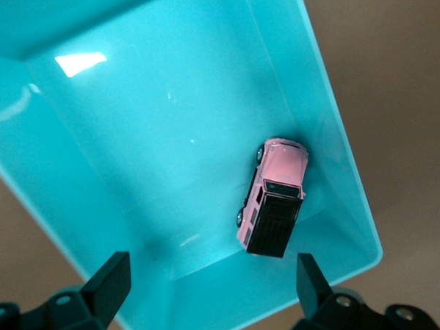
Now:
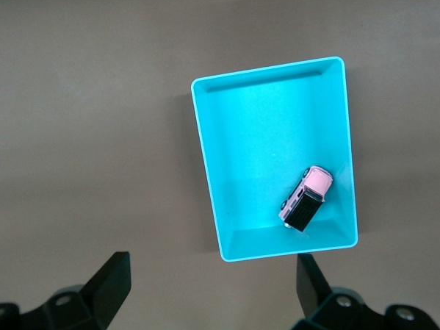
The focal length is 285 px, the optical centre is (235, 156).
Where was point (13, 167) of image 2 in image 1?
out of view
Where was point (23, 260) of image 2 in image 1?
out of view
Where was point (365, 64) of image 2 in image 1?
out of view
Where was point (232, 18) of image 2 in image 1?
out of view
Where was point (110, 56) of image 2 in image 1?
out of view
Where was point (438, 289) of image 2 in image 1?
out of view
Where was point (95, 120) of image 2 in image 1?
out of view
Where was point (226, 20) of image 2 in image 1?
out of view
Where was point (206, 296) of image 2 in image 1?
out of view
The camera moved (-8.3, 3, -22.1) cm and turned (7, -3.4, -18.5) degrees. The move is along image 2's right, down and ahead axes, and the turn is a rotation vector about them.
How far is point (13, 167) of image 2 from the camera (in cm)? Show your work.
Same point in image 1: out of view, so can't triangulate
Estimated depth ≈ 60.4 cm
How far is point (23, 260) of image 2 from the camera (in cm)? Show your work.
Same point in image 1: out of view, so can't triangulate
Estimated depth ≈ 64.3 cm
